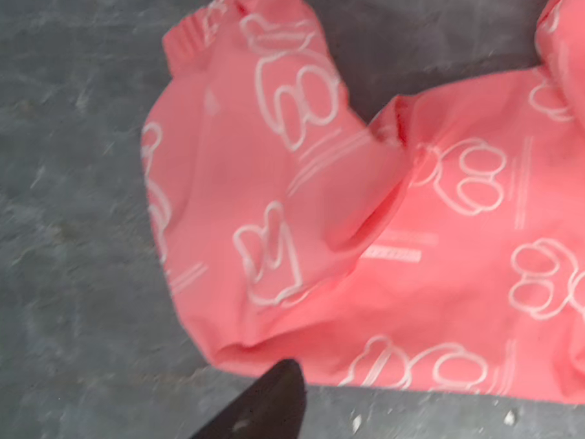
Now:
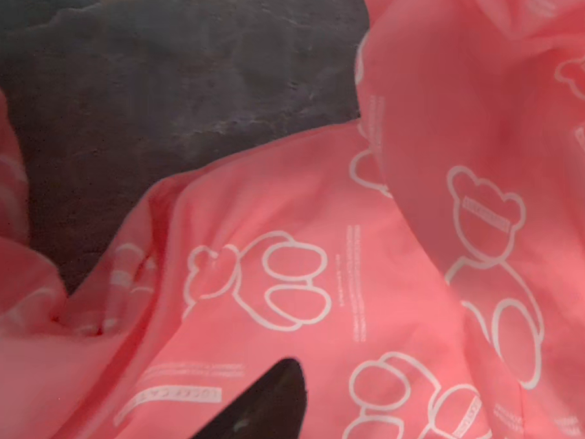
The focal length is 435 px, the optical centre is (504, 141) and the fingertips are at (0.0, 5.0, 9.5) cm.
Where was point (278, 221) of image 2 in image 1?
[474, 131]
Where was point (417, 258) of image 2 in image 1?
[572, 165]
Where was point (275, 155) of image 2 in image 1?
[476, 85]
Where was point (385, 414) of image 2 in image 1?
[541, 279]
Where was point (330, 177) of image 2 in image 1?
[514, 102]
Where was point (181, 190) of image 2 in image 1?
[412, 103]
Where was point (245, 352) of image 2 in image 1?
[440, 226]
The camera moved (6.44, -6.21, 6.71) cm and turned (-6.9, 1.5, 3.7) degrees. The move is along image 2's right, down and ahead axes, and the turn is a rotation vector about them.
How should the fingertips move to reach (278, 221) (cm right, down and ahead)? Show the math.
Same point in image 1: (474, 131)
Lens distortion: small
Without the rotation = (474, 131) rotated by (6.9, -1.5, -3.7) degrees = (460, 81)
Parallax in x = 460 − 278 = 182 px
Pixels from centre = 460 − 504 = -44 px
Depth = (focal length × move right − pixels from centre × move ahead) / parallax = (435 × 6.44 − (-44) × 6.71) / 182 = (2801.4 − (-295.24)) / 182 = 3096.64 / 182 = 17.0 cm
Right of the camera ≈ -8.9 cm
Down from the camera ≈ 2.9 cm
From the fingertips = (right, down, depth) − fingertips = (-8.9, 2.9, 17.0) − (0.0, 5.0, 9.5) = (-8.9, -2.1, 7.5) cm
Between the fingers? no
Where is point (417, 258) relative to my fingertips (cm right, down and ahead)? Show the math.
Same point in image 1: (572, 165)
Lens distortion: small
Without the rotation = (572, 165) rotated by (6.9, -1.5, -3.7) degrees = (560, 109)
Parallax in y = 109 − 258 = -149 px
Pixels from centre = 109 − 141 = -32 px
Depth = (focal length × move down − pixels from centre × move ahead) / parallax = (435 × (-6.21) − (-32) × 6.71) / (-149) = (-2701.35 − (-214.72)) / (-149) = -2486.63 / (-149) = 16.7 cm
Right of the camera ≈ -3.3 cm
Down from the camera ≈ 4.2 cm
From the fingertips = (right, down, depth) − fingertips = (-3.3, 4.2, 16.7) − (0.0, 5.0, 9.5) = (-3.3, -0.8, 7.2) cm
Between the fingers? no
